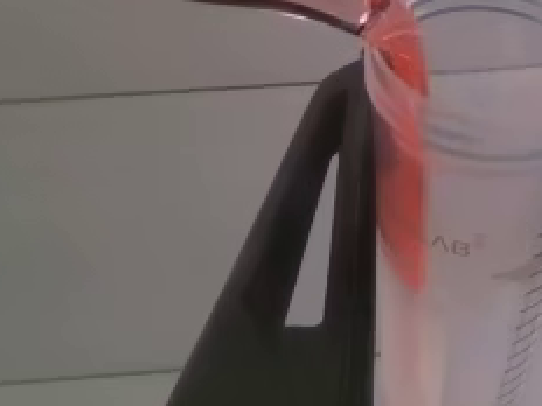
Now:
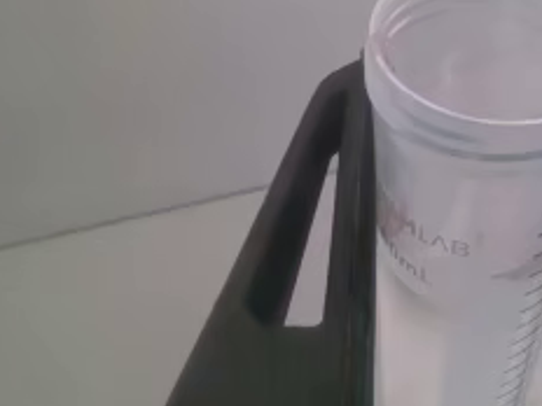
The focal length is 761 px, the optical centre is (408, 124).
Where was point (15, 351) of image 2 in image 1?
out of view
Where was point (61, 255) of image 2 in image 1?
[91, 397]
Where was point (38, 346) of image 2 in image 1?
out of view
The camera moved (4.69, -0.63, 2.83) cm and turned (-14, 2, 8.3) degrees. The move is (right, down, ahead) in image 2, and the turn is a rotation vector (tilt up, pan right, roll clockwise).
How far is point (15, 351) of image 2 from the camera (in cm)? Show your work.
Match in image 1: out of view, so can't triangulate
Estimated depth ~ 80.8 cm
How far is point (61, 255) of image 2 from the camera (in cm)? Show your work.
Match in image 1: (91, 397)
Lens distortion: small
With the camera's turn undone = (91, 397) rotated by (14, -2, -8.3) degrees = (108, 245)
Shift in x = 108 - 61 = 47 px
Pixels from centre = 108 - 408 = -300 px
Depth = (focal length * move right - pixels from centre * move ahead) / shift = (761 * 4.69 - (-300) * 2.83) / 47 = (3569.09 - (-849)) / 47 = 4418.09 / 47 = 94.0 cm
